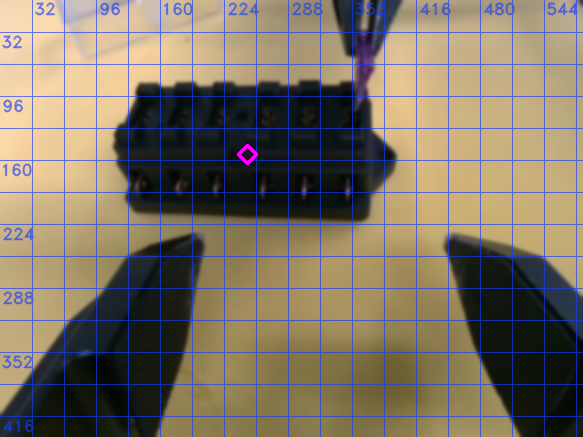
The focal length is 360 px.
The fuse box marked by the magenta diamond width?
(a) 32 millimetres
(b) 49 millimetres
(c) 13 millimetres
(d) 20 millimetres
(b)

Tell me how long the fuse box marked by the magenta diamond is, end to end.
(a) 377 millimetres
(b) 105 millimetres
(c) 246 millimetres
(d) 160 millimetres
(b)

